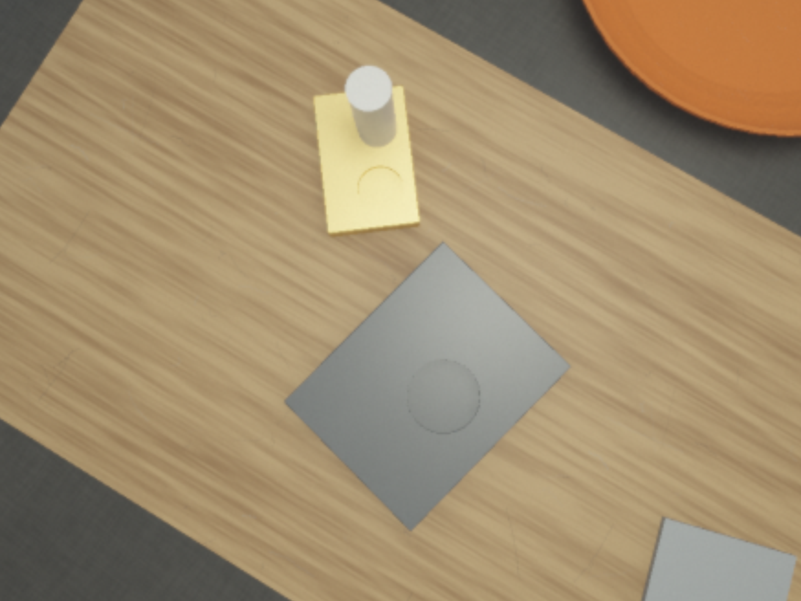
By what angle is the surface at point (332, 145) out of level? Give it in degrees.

about 0 degrees

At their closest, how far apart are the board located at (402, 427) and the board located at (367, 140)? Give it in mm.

about 15mm

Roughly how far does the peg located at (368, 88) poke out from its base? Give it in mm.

about 61mm

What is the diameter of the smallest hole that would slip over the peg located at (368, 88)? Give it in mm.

about 21mm

